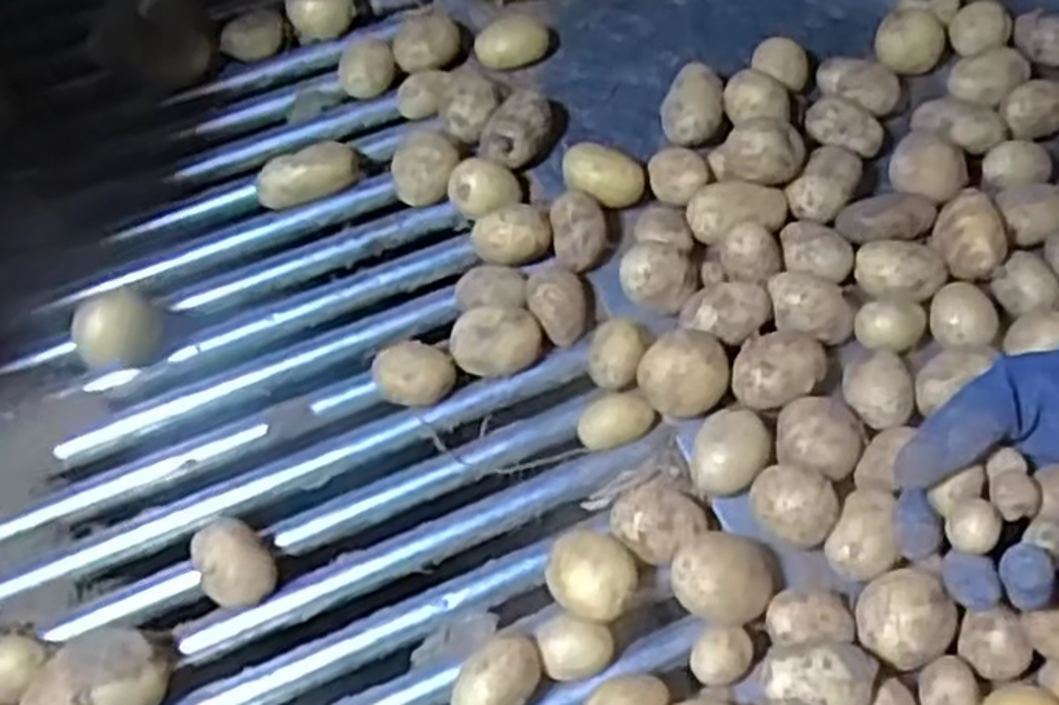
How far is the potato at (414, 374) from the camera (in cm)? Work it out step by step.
Endpoints: (371, 372), (457, 372)
Real size ≈ 4.4 cm
Apparent size = 457 - 371 = 86 px
Focal length ≈ 1000 px
Depth = focal length · real size / apparent size = 1000 · 4.4 / 86 = 51.2 cm
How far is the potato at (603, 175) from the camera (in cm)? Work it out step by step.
Endpoints: (564, 153), (644, 195)
Real size ≈ 5.2 cm
Apparent size = √((644 - 564)² + (195 - 153)²) = 90 px
Depth = focal length · real size / apparent size = 1000 · 5.2 / 90 = 57.8 cm
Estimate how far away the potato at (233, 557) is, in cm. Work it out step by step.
Endpoints: (232, 518), (232, 608)
Real size ≈ 4.2 cm
Apparent size = 608 - 518 = 90 px
Depth = focal length · real size / apparent size = 1000 · 4.2 / 90 = 46.7 cm
